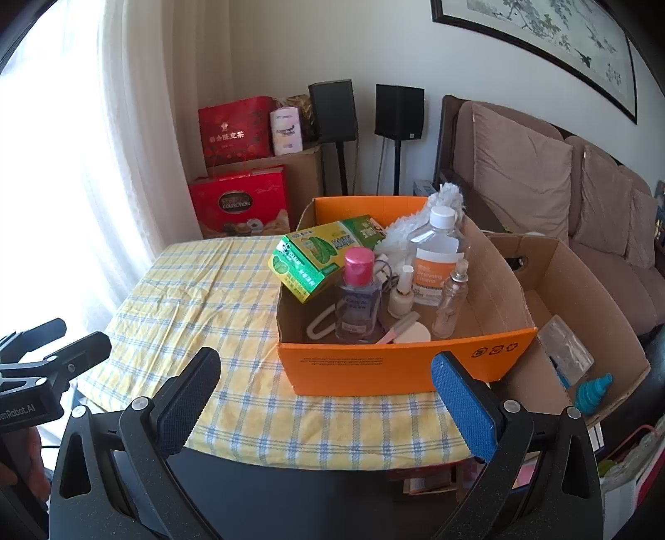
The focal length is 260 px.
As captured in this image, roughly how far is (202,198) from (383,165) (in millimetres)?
770

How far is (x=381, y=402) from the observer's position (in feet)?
0.778

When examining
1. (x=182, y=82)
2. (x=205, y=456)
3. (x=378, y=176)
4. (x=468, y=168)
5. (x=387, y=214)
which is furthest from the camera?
(x=378, y=176)

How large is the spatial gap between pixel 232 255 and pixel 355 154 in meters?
0.804

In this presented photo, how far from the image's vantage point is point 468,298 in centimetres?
33.2

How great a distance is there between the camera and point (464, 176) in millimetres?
859

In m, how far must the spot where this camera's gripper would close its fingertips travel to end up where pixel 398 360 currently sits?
0.091

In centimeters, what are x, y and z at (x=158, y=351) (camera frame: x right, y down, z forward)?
(-23.7, 10.7, 29.7)

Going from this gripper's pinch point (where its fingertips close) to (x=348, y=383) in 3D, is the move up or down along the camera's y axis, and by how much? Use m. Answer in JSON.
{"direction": "down", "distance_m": 0.063}

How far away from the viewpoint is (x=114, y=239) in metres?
0.445

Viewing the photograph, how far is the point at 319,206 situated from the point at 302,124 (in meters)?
0.541

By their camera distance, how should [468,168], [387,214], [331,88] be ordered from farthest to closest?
1. [468,168]
2. [331,88]
3. [387,214]

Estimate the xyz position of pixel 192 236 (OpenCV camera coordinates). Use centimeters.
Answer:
(-40.1, -11.9, 69.3)

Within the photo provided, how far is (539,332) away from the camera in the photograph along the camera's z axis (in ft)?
1.083

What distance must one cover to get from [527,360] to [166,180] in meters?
0.801

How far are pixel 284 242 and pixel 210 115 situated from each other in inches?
27.60

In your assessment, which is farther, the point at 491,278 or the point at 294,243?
the point at 491,278

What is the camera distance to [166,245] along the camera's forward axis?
1.818 feet

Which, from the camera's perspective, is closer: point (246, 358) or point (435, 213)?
point (435, 213)

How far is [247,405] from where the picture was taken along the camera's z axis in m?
0.241

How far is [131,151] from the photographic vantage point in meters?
0.375

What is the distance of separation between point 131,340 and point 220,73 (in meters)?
0.985

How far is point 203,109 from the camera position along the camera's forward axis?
618 mm

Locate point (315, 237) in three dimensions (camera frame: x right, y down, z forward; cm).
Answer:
(-1.1, -3.9, 25.9)

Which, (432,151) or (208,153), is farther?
(432,151)

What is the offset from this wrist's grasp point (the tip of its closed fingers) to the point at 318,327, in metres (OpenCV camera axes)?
(-0.010, 0.027, 0.186)

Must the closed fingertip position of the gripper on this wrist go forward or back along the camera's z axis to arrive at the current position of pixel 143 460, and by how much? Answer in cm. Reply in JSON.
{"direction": "back", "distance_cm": 9.2}
